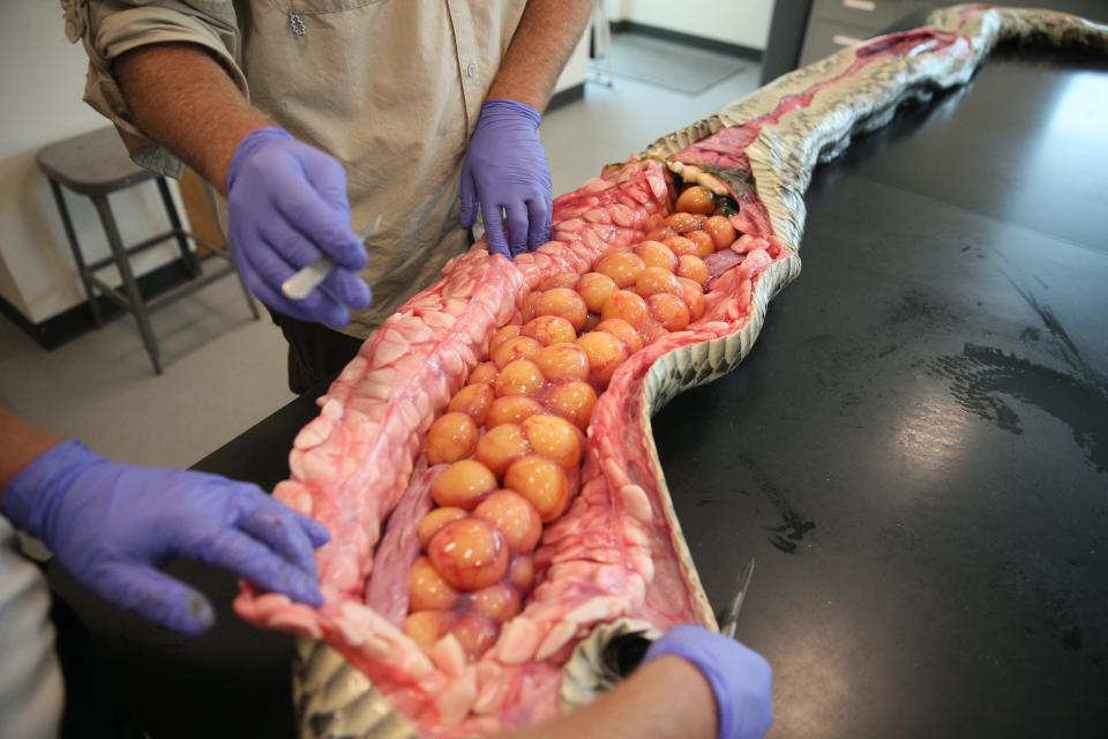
object length the metal stool: 20.0 inches
farther one between the small white tool and the metal stool: the metal stool
further back: the purple latex glove near [294, 226] or the stool leg near [127, 278]: the stool leg
the purple latex glove near [294, 226] real width: 4.2 inches
